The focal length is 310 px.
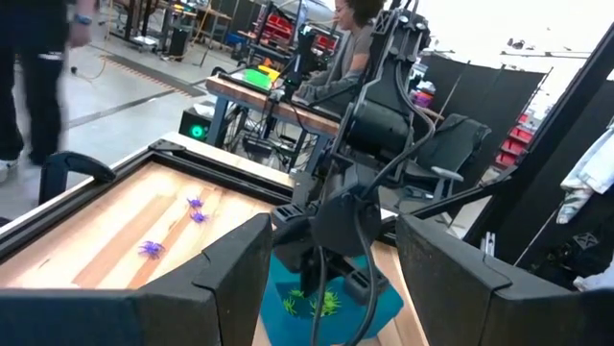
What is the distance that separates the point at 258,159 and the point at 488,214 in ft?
7.590

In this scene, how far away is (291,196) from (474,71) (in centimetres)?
379.7

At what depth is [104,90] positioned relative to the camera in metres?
3.301

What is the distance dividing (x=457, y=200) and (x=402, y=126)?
0.399m

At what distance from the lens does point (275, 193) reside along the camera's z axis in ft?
2.254

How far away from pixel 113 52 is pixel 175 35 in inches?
39.98

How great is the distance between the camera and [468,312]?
6.7 cm

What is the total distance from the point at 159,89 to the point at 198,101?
1.664 feet

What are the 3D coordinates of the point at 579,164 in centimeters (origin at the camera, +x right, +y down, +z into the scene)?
(194.1, -7.6, 220.1)

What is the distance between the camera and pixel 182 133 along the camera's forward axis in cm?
221.3

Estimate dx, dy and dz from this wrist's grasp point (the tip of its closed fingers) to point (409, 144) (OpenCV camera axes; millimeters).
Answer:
(98, -52, 224)

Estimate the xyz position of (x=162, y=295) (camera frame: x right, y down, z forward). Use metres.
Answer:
(-0.019, 0.016, 0.041)

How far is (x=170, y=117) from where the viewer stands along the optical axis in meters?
3.363

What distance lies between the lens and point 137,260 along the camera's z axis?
1.327 feet

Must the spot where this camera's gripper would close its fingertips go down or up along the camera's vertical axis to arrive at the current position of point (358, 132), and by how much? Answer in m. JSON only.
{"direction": "up", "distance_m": 0.065}

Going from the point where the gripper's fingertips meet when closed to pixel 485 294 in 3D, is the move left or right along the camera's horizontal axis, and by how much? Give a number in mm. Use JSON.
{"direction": "right", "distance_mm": 25}

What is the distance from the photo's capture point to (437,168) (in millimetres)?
2384

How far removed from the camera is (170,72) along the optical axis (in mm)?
4861

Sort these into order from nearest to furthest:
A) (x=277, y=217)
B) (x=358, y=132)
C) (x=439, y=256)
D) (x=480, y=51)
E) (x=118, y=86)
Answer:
1. (x=439, y=256)
2. (x=358, y=132)
3. (x=277, y=217)
4. (x=118, y=86)
5. (x=480, y=51)

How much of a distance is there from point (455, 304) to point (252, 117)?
305.9cm

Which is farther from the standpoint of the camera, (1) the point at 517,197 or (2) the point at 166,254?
(1) the point at 517,197

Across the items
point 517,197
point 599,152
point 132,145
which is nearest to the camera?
point 517,197

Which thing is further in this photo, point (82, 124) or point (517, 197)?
point (82, 124)

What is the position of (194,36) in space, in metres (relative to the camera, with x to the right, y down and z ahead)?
(-1.986, -2.410, 5.346)

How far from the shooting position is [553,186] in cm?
237.2

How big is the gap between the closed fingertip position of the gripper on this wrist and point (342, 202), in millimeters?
171

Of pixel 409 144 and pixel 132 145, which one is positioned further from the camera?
pixel 132 145
